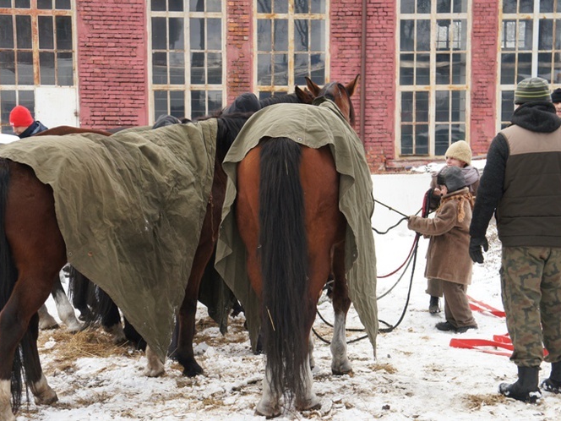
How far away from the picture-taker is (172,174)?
3.95 meters

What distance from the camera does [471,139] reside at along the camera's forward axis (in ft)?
41.2

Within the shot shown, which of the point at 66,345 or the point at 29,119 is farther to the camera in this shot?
the point at 29,119

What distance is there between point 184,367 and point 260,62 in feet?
29.3

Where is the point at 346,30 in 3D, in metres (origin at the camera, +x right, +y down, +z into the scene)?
(1.30, -3.53, 12.29)

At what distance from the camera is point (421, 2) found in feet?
40.4

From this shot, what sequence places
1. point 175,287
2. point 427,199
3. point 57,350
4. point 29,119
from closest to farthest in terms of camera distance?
point 175,287, point 57,350, point 427,199, point 29,119

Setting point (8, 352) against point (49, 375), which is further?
point (49, 375)

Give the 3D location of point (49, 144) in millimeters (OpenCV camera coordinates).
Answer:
(-1277, -367, 3468)

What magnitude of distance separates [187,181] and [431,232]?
2319 mm

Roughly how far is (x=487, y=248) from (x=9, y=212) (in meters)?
2.73

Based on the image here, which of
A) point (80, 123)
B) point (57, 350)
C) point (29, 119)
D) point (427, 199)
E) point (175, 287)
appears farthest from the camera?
point (80, 123)

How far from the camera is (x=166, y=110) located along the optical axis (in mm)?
12218

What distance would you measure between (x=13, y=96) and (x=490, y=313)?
31.7 ft

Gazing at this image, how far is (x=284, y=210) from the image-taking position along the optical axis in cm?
324

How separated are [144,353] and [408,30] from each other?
957 centimetres

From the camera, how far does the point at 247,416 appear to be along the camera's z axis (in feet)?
11.1

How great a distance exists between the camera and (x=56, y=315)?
628 cm

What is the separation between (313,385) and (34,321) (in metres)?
1.68

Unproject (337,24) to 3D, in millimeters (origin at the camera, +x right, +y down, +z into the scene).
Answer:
(1113, -3619, 12262)

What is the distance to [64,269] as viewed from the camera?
22.2ft

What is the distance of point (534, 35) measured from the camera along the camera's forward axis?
12.4 meters
